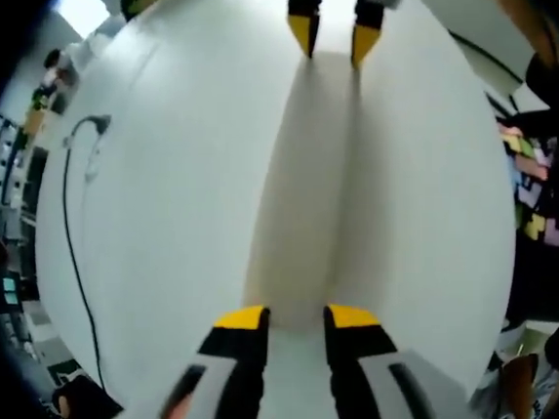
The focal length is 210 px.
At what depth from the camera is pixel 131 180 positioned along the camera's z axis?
0.194 m

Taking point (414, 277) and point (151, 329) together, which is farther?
point (151, 329)

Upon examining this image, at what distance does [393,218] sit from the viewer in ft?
0.461

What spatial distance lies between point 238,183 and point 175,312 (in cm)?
13.6

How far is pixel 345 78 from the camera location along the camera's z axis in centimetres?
13.6

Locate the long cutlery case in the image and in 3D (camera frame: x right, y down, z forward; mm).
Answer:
(306, 181), at (16, -17, 123)

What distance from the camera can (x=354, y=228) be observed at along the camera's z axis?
145 mm

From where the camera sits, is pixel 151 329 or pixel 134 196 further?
pixel 134 196

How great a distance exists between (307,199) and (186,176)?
0.122m

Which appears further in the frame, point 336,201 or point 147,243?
point 147,243

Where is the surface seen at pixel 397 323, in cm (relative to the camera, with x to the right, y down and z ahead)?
(9.3, 9.2, 12.5)

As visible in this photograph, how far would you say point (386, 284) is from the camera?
0.133 metres

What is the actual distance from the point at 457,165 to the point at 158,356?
370 mm

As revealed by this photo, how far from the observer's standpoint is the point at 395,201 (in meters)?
0.142

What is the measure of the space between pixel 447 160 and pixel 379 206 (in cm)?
9.0

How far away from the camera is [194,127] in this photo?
7.34 inches

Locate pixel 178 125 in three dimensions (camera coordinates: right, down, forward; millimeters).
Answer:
(-113, -92, 192)

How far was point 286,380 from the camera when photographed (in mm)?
132
